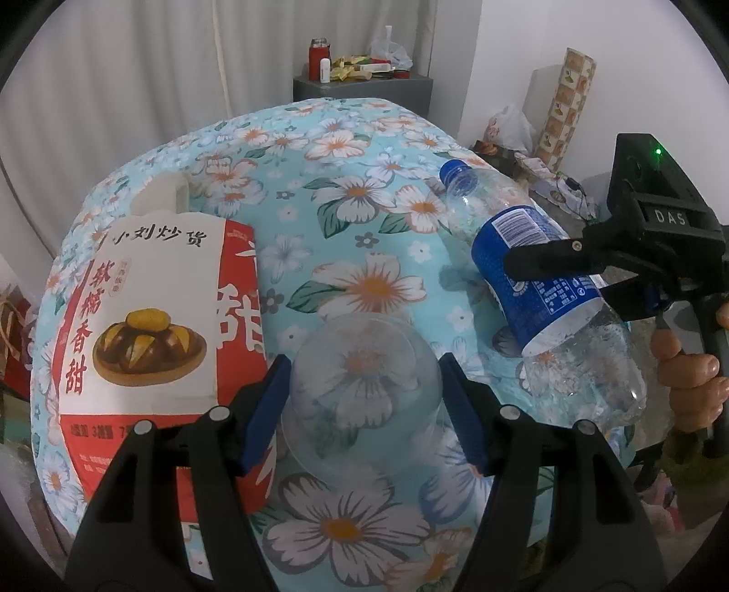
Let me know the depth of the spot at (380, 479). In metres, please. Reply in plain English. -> The spot at (380, 479) is at a depth of 0.110 metres.
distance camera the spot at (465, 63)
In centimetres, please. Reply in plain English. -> From where the picture was taken, the spot at (465, 63) is about 89.5 centimetres away.
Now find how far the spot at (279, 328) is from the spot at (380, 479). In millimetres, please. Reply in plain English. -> The 3D distance between the spot at (380, 479) and the spot at (279, 328) comes to 104 millimetres.
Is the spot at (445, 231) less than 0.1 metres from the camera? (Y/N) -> N
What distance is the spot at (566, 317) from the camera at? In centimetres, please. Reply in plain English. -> The depth of the spot at (566, 317) is 11.3 centimetres.
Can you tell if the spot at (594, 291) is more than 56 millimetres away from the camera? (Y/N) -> Y
